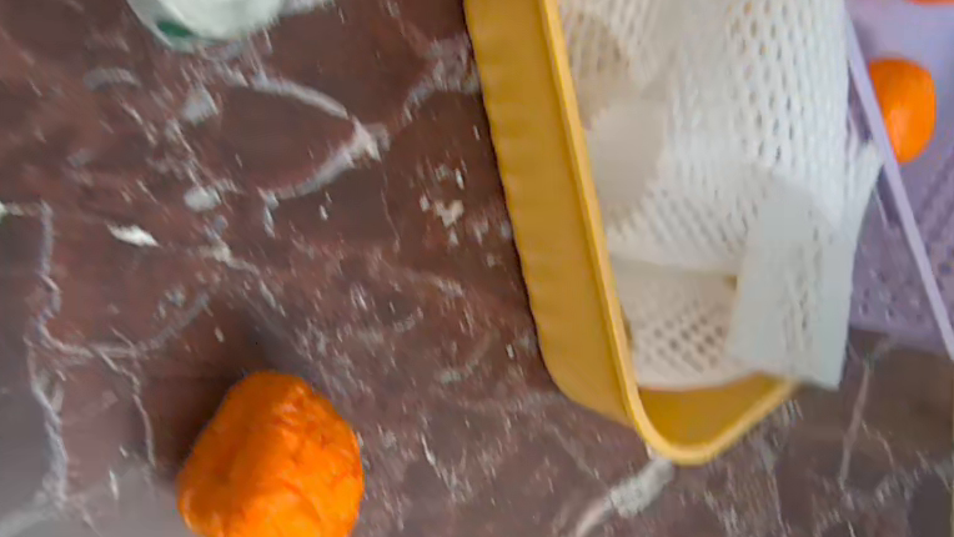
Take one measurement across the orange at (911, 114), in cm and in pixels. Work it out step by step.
Real span ≈ 5.9 cm
Opposite edges: (895, 58), (923, 151)
Apparent span = √((923 - 895)² + (151 - 58)²) = 97 px
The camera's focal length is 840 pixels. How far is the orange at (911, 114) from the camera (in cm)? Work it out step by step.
Distance from the camera = focal length × real span / apparent span = 840 × 5.9 / 97 = 51.1 cm
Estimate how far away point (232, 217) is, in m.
0.315
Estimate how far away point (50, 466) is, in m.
0.278
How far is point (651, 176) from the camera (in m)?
0.329
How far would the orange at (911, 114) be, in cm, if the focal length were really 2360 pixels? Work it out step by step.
Distance from the camera = focal length × real span / apparent span = 2360 × 5.9 / 97 = 143.5 cm
